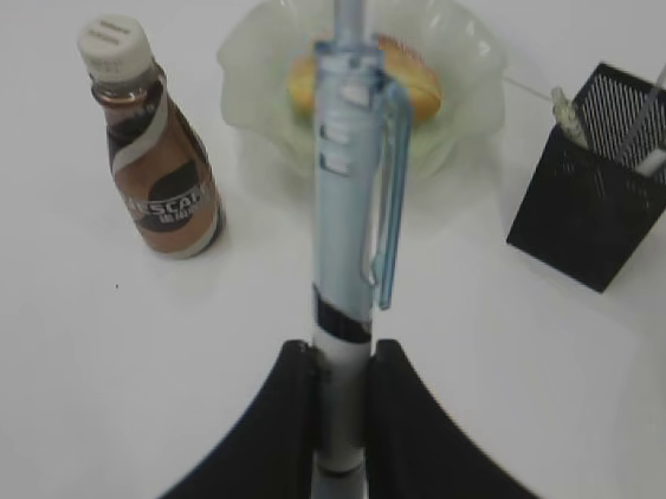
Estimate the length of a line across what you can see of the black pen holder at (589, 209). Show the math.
True size ≈ 7.1 cm
Edge pixels: (547, 143), (665, 207)
Apparent size = √((665 − 547)² + (207 − 143)²) = 134 px
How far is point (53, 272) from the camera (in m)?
0.404
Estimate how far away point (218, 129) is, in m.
0.477
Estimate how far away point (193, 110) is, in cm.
49.0
